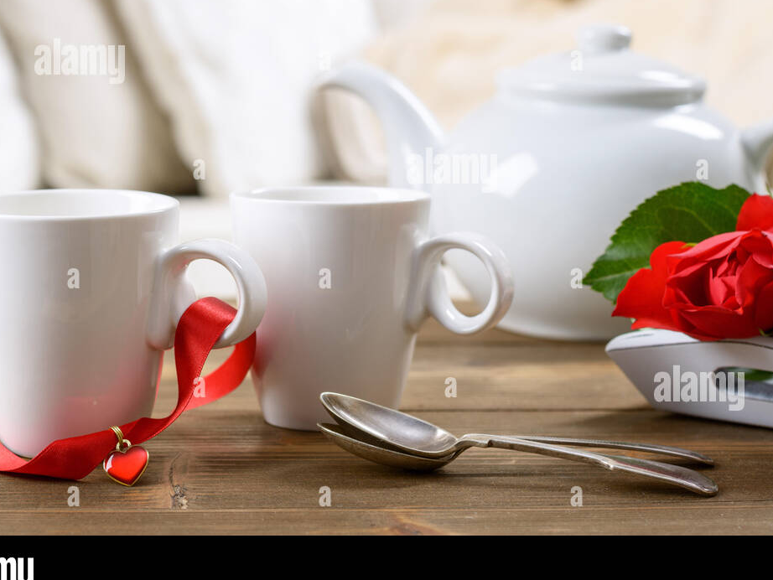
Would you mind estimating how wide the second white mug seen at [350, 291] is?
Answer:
97 mm.
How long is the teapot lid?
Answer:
101 mm.
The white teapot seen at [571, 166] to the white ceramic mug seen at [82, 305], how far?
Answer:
270 mm.
